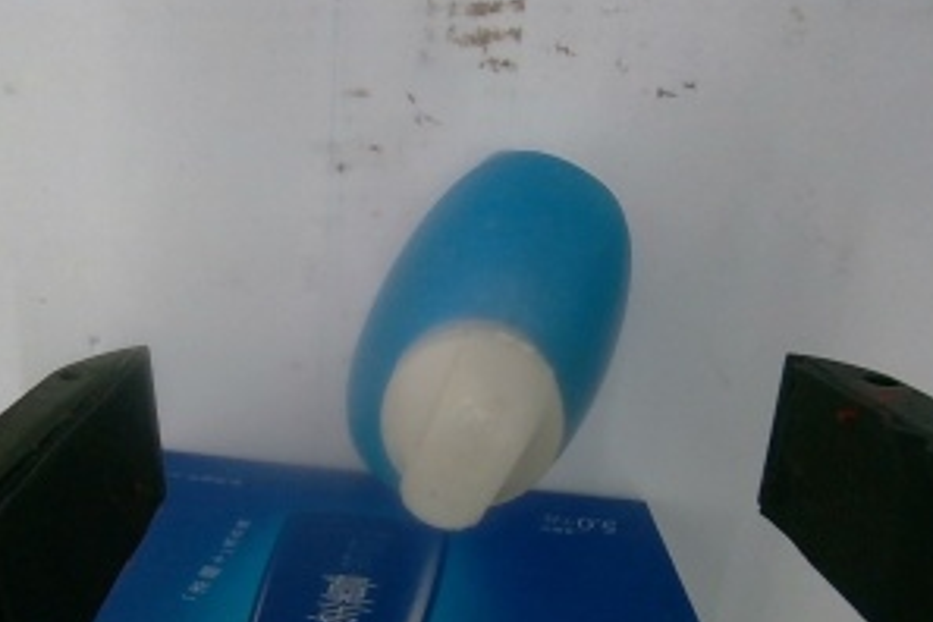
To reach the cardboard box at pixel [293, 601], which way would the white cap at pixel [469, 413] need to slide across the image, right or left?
left
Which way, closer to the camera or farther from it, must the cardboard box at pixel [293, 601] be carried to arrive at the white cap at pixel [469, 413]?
closer
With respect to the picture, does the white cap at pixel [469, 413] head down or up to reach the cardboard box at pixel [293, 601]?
down
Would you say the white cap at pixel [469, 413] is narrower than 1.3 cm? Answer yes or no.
No
